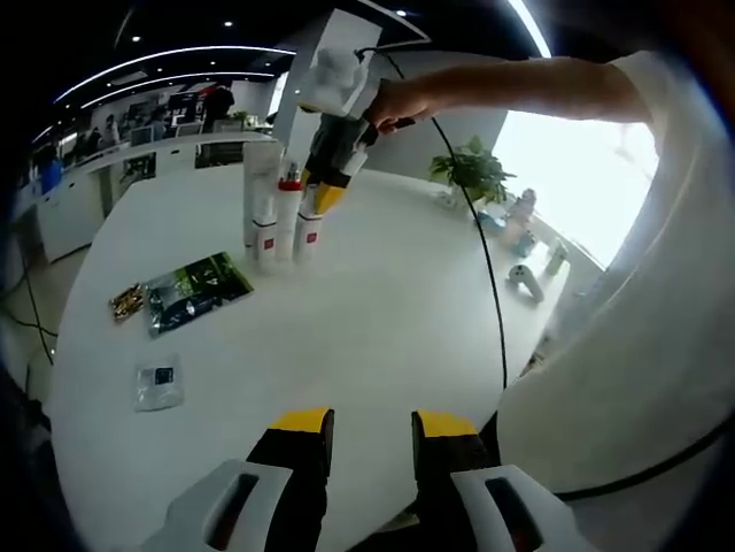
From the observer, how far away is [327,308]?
0.322 m

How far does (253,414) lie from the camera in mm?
187

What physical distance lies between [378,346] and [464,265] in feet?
1.239

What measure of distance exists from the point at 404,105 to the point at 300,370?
30.9 centimetres

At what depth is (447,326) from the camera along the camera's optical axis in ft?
1.204

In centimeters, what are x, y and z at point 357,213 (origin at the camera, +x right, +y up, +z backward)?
(-4.7, 23.3, -62.6)

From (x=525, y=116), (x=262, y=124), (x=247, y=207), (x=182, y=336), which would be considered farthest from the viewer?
(x=262, y=124)

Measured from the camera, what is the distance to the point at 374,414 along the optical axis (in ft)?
0.745

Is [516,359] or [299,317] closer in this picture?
[299,317]

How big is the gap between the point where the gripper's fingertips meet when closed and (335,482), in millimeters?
117

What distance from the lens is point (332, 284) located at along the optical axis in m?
0.363

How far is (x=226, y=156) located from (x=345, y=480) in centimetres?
361.3

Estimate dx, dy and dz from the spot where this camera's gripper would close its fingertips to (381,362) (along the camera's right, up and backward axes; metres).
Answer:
(0.010, -0.024, -0.155)

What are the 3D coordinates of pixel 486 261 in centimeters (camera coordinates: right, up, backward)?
(32.1, 11.0, -64.6)

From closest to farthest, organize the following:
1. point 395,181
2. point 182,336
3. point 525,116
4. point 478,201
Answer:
point 182,336 < point 478,201 < point 395,181 < point 525,116

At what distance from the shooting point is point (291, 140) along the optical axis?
216.3cm

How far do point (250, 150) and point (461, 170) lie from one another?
0.933 m

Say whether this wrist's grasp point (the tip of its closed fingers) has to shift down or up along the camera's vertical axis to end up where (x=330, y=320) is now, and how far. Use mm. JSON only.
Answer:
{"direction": "up", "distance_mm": 24}

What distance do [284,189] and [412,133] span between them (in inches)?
115.82

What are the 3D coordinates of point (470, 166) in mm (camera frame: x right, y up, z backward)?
(414, 582, -885)

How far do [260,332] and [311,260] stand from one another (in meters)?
0.175

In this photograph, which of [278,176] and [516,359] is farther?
[516,359]

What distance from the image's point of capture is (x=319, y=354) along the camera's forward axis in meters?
0.264

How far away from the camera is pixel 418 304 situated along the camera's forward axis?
1.274ft

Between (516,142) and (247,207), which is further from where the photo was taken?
(516,142)

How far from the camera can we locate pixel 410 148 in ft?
8.453

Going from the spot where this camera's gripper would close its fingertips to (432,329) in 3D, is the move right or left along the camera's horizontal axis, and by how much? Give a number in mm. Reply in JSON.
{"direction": "right", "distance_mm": 87}
